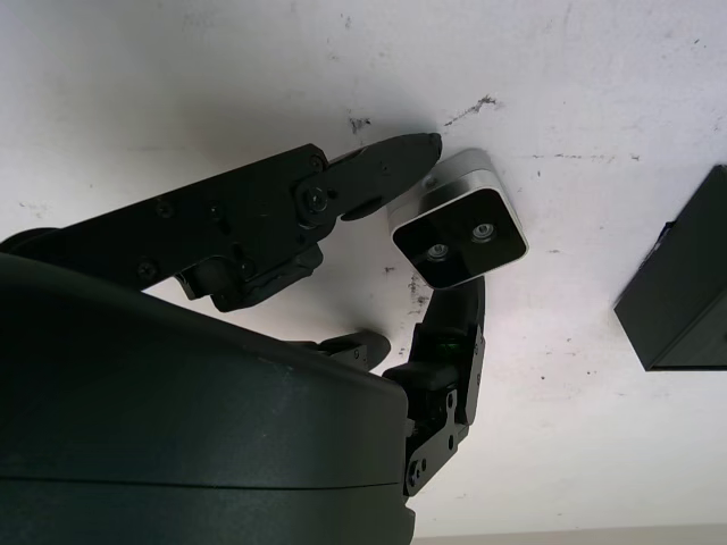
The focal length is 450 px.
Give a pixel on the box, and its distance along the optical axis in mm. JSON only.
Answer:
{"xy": [682, 285], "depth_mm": 176}

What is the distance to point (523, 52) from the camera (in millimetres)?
131

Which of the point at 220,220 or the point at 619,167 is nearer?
the point at 220,220

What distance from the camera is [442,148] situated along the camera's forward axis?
0.489ft

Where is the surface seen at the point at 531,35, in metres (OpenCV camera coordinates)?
(0.045, -0.069, 0.127)

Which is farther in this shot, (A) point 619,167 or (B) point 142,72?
(A) point 619,167

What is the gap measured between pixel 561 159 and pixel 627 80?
0.031 meters

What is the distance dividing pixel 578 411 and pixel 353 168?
283 millimetres

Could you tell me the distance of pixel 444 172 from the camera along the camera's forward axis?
0.150m

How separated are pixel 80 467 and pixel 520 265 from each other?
0.181 m

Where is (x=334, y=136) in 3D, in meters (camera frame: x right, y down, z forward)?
(-0.013, -0.046, 0.149)

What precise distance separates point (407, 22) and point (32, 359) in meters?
0.120

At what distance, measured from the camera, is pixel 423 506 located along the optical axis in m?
0.475

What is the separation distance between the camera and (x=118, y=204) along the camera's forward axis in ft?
0.550

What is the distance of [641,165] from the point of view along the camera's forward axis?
0.162 metres

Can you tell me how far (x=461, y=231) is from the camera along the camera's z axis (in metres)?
0.152

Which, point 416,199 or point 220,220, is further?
point 416,199

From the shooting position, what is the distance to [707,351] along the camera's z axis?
0.612ft
